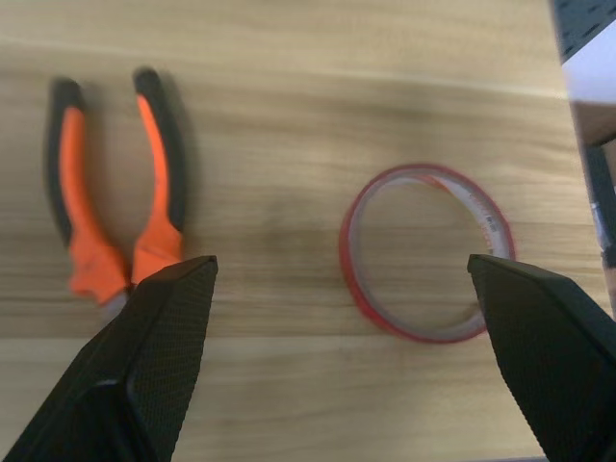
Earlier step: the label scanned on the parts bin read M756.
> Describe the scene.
A pair of pliers and a thin roll of tape lie on a light wooden surface. Two dark gripper fingers reach in from the bottom corners, and part of some other equipment shows at the upper right.
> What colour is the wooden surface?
Light brown
> Please tell me the depth of the orange-and-black pliers @ (156,249) as seen from the camera. No need to be exact.
About 14 cm.
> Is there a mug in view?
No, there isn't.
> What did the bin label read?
M756
